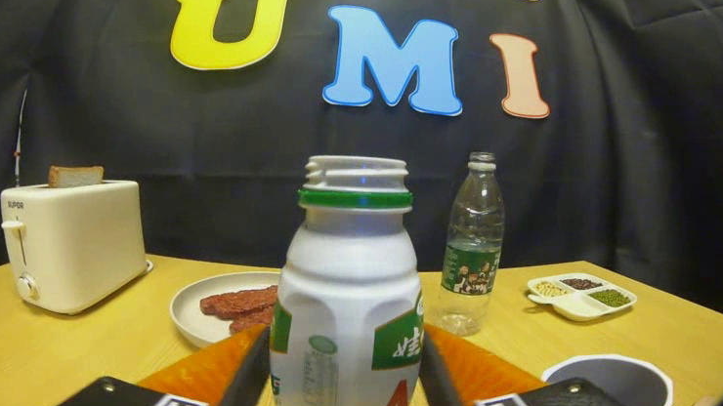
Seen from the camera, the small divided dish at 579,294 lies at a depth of 37 centimetres.
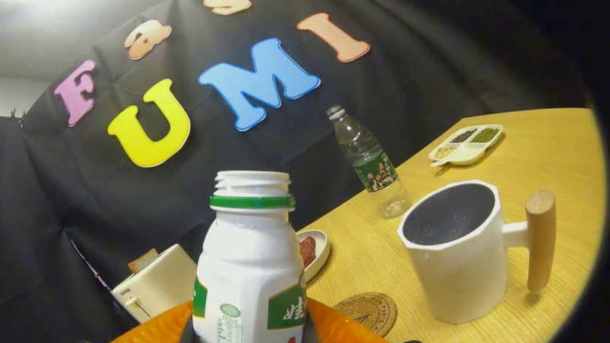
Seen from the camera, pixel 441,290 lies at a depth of 12 centimetres.
